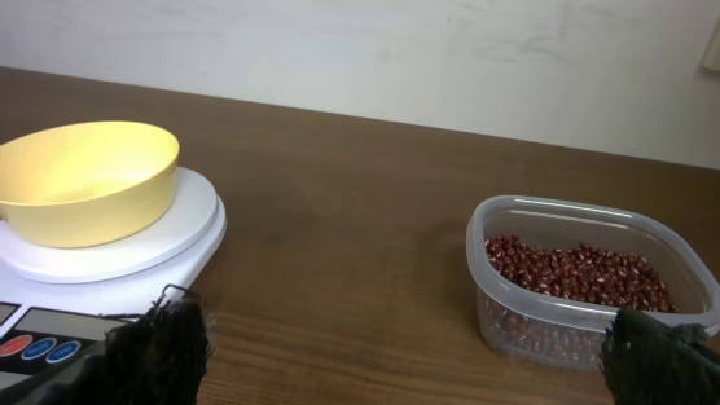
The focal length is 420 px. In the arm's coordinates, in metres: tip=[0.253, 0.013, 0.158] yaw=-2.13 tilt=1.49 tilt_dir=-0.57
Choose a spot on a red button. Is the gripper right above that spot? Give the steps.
Red button: at (21, 340)
Spot straight below the gripper: below the image
Error right in the image ≈ -0.212 m
Error up in the image ≈ 0.096 m
Image right, in the arm's axes = (cos(yaw), sin(yaw)) = (cos(-2.13), sin(-2.13)) = (-0.531, -0.848)
Image up, in the arm's axes = (-sin(yaw), cos(yaw)) = (0.848, -0.531)
Move = error right · image right + error up · image up = -0.212 · (-0.531, -0.848) + 0.096 · (0.848, -0.531) = (0.194, 0.129) m
New position = tip + move = (0.253, 0.013) + (0.194, 0.129) = (0.447, 0.142) m
Length of the move = √(0.194² + 0.129²) = 0.233 m
Lined up (within 0.02 m)? 0.233 ≥ 0.02, so no
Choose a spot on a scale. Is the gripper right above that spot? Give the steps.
Scale: at (65, 286)
Spot straight below the gripper: below the image
Error right in the image ≈ -0.213 m
Error up in the image ≈ 0.132 m
Image right, in the arm's axes = (cos(yaw), sin(yaw)) = (cos(-2.13), sin(-2.13)) = (-0.531, -0.848)
Image up, in the arm's axes = (-sin(yaw), cos(yaw)) = (0.848, -0.531)
Move = error right · image right + error up · image up = -0.213 · (-0.531, -0.848) + 0.132 · (0.848, -0.531) = (0.225, 0.111) m
New position = tip + move = (0.253, 0.013) + (0.225, 0.111) = (0.478, 0.124) m
Length of the move = √(0.225² + 0.111²) = 0.251 m
Lined up (within 0.02 m)? 0.251 ≥ 0.02, so no
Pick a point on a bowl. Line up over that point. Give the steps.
Bowl: at (541, 328)
Spot straight below the gripper: below the image
Error right in the image ≈ 0.094 m
Error up in the image ≈ 0.114 m
Image right, in the arm's axes = (cos(yaw), sin(yaw)) = (cos(-2.13), sin(-2.13)) = (-0.531, -0.848)
Image up, in the arm's axes = (-sin(yaw), cos(yaw)) = (0.848, -0.531)
Move = error right · image right + error up · image up = 0.094 · (-0.531, -0.848) + 0.114 · (0.848, -0.531) = (0.047, -0.140) m
New position = tip + move = (0.253, 0.013) + (0.047, -0.140) = (0.300, -0.127) m
Length of the move = √(0.047² + (-0.140)²) = 0.148 m
Lined up before moving (within 0.02 m)? 0.148 ≥ 0.02, so no
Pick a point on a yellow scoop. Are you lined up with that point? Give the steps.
Yellow scoop: at (87, 172)
Spot straight below the gripper: below the image
Error right in the image ≈ -0.256 m
Error up in the image ≈ 0.229 m
Image right, in the arm's axes = (cos(yaw), sin(yaw)) = (cos(-2.13), sin(-2.13)) = (-0.531, -0.848)
Image up, in the arm's axes = (-sin(yaw), cos(yaw)) = (0.848, -0.531)
Move = error right · image right + error up · image up = -0.256 · (-0.531, -0.848) + 0.229 · (0.848, -0.531) = (0.330, 0.095) m
New position = tip + move = (0.253, 0.013) + (0.330, 0.095) = (0.583, 0.108) m
Length of the move = √(0.330² + 0.095²) = 0.343 m
Lined up (within 0.02 m)? 0.343 ≥ 0.02, so no
